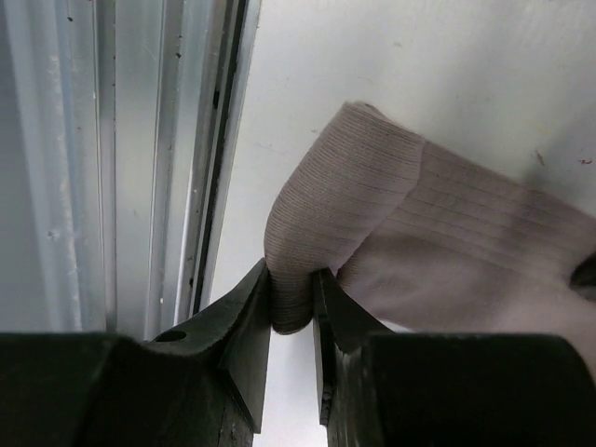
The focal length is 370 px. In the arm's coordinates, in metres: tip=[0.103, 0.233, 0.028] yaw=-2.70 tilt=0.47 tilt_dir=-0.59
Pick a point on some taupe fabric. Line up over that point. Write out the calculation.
Taupe fabric: at (438, 242)
Going straight down, the gripper lands at: (292, 267)
Gap right in the image ≈ 0.055 m
Gap up in the image ≈ 0.012 m
Image right, in the arm's axes = (cos(yaw), sin(yaw)) = (cos(-2.70), sin(-2.70)) = (-0.904, -0.427)
Image up, in the arm's axes = (-sin(yaw), cos(yaw)) = (0.427, -0.904)
Move = gap right × image right + gap up × image up = 0.055 × (-0.904, -0.427) + 0.012 × (0.427, -0.904) = (-0.045, -0.034) m
Goal = tip + move = (0.103, 0.233) + (-0.045, -0.034) = (0.058, 0.199) m
Length of the move = √((-0.045)² + (-0.034)²) = 0.056 m
Lined up before the move (within 0.02 m)? 0.056 ≥ 0.02, so no
